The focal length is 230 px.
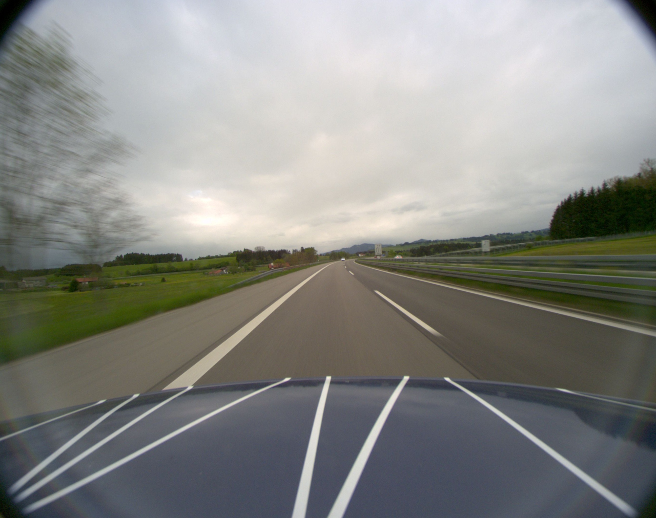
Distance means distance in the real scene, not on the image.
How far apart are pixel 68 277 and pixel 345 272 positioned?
1984 centimetres

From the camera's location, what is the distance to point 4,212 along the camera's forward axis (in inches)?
296

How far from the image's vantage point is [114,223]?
461 inches

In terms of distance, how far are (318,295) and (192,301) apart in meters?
5.05

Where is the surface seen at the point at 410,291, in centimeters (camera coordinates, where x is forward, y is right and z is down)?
(1077, 379, 140)

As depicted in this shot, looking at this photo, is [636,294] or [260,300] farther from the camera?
[260,300]

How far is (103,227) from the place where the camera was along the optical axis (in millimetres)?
10987

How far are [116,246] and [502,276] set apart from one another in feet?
55.7

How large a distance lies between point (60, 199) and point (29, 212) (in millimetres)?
1005

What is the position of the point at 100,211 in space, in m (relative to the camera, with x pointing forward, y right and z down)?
(10.79, -10.74, -2.37)

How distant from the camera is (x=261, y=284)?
637 inches

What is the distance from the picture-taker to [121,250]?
1100 cm

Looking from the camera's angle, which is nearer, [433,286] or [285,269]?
[433,286]

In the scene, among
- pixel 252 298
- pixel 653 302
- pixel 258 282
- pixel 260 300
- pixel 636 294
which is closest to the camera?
pixel 653 302

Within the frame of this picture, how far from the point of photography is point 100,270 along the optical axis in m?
9.84

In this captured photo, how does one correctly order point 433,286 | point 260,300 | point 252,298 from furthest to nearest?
point 433,286 → point 252,298 → point 260,300

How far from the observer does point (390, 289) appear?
456 inches

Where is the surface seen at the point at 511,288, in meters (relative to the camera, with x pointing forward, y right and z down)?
(8.53, 6.75, 1.00)

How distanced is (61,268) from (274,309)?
10.2 metres

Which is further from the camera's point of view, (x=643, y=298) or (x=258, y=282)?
(x=258, y=282)

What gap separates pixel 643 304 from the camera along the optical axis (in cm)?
488

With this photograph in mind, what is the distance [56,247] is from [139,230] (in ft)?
10.5

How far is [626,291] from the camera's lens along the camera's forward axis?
18.7 feet
